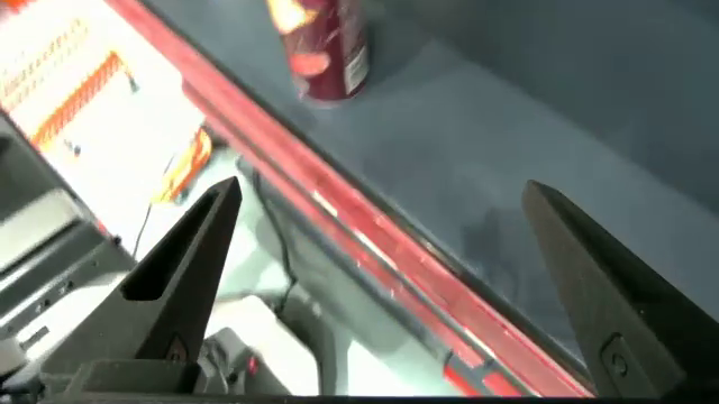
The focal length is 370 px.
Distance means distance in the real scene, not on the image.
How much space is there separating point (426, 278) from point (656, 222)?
162 mm

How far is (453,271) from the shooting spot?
263 millimetres

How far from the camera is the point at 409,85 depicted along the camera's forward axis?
0.311m

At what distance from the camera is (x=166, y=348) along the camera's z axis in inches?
2.91

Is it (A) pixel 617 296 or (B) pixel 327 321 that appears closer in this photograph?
(A) pixel 617 296

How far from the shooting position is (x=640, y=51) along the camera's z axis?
11.48 inches

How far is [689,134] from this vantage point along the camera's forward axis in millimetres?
266

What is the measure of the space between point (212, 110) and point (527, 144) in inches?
11.27

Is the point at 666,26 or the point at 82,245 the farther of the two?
the point at 82,245

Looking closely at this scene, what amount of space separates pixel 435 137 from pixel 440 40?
9.4 cm

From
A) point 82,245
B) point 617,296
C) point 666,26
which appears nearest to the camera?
point 617,296

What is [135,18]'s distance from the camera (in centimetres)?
38.0

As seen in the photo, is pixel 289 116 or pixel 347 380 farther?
pixel 347 380

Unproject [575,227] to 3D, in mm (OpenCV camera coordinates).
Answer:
(57, 7, 96)

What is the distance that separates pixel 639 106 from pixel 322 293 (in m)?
0.975

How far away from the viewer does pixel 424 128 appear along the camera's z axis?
11.68 inches

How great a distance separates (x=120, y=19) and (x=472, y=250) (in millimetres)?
426

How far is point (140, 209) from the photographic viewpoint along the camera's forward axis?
129.8 cm

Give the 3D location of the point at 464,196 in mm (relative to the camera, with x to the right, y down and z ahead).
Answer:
(79, -2, 275)

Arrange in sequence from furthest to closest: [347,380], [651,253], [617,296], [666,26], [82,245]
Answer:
[347,380] → [82,245] → [666,26] → [651,253] → [617,296]

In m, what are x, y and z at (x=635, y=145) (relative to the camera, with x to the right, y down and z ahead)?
(0.204, -0.040, 0.269)

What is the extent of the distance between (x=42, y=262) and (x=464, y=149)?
1.715ft

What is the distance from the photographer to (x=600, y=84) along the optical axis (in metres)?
0.287
